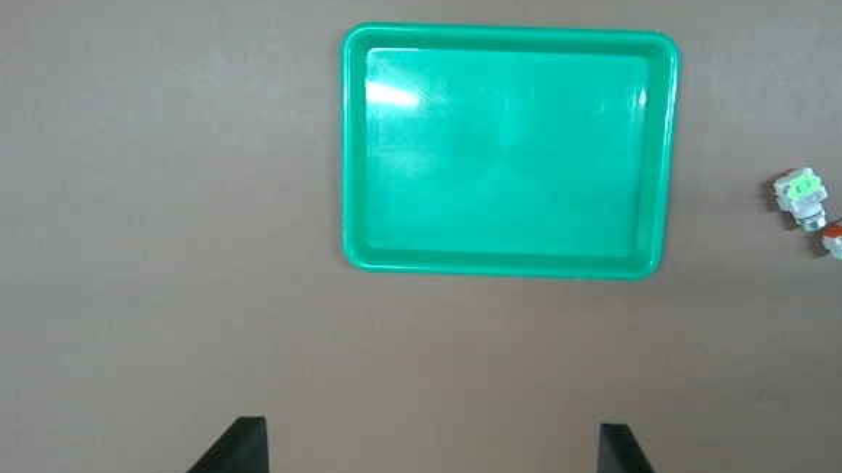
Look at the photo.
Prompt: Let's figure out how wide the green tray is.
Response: about 33.4 cm

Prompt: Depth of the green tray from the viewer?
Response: about 59.9 cm

